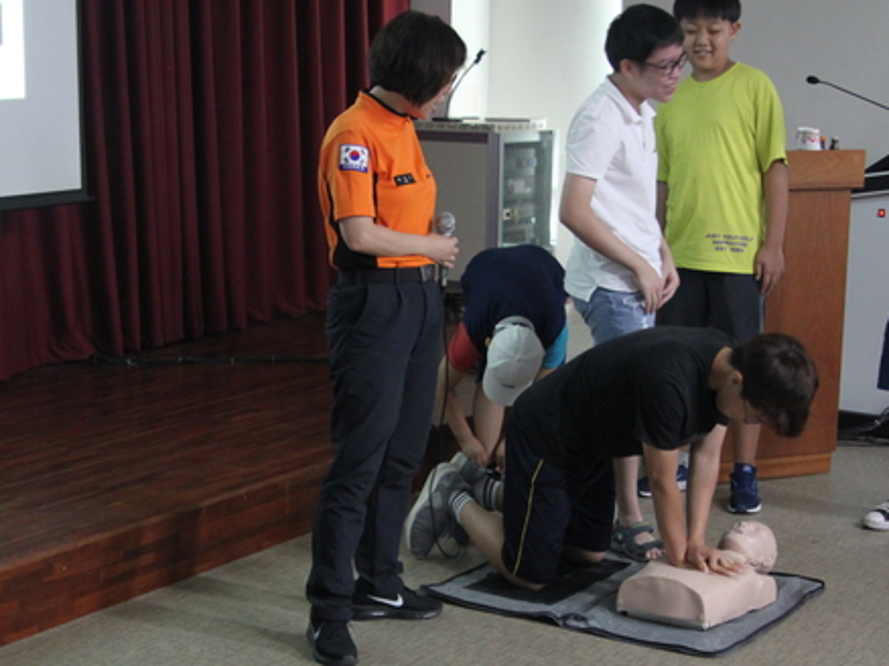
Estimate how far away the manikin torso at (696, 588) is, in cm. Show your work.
Edges: (618, 612), (777, 541)
Physical size ≈ 37.6 cm
Size in pixels = √((777 - 618)² + (612 - 541)²) = 174 px
Focal length ≈ 1430 px
Depth = focal length × physical size / size in pixels = 1430 × 37.6 / 174 = 309.0 cm
